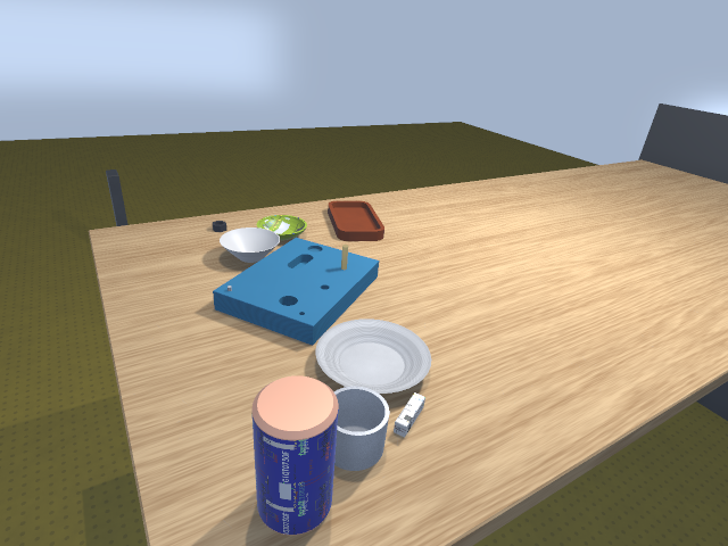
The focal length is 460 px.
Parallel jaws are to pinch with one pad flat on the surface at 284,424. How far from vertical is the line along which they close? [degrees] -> 2°
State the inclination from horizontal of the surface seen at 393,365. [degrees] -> 0°
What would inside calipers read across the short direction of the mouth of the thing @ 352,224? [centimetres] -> 8 cm
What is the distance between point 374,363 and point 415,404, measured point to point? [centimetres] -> 9 cm
